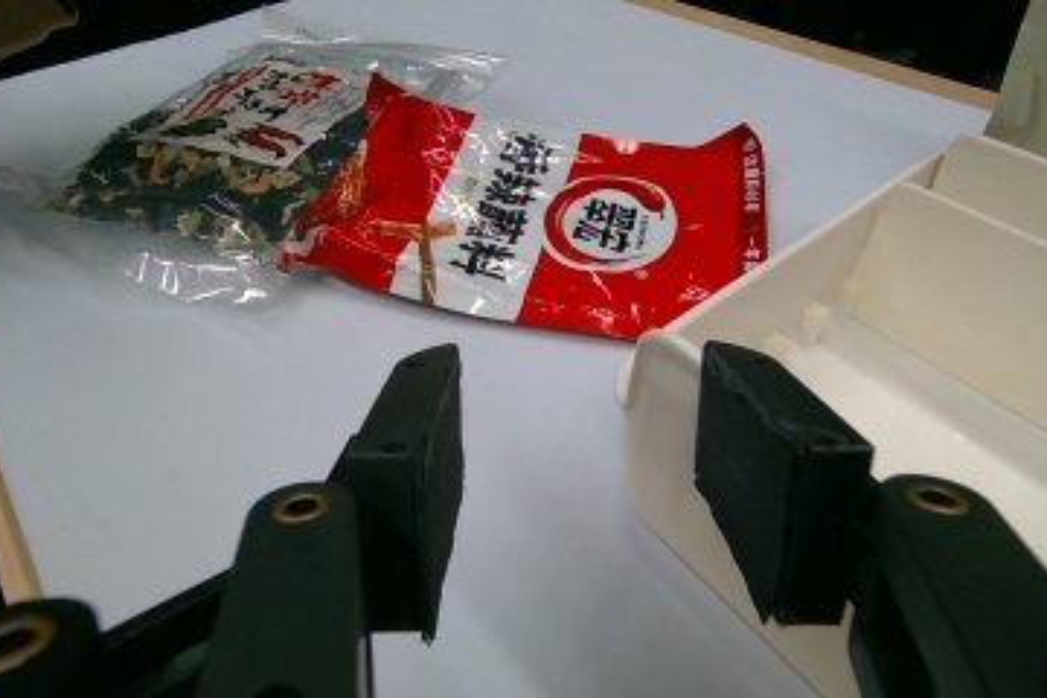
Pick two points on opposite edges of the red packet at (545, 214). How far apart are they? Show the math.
Physical size ≈ 19.9 cm
Edges: (329, 187), (765, 242)
Size in pixels = √((765 - 329)² + (242 - 187)²) = 439 px
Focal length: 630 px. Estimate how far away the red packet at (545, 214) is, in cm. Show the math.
Depth = focal length × physical size / size in pixels = 630 × 19.9 / 439 = 28.6 cm
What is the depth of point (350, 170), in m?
0.293
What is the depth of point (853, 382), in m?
0.234
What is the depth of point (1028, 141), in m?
0.239
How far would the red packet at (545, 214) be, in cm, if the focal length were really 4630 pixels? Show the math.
Depth = focal length × physical size / size in pixels = 4630 × 19.9 / 439 = 209.9 cm
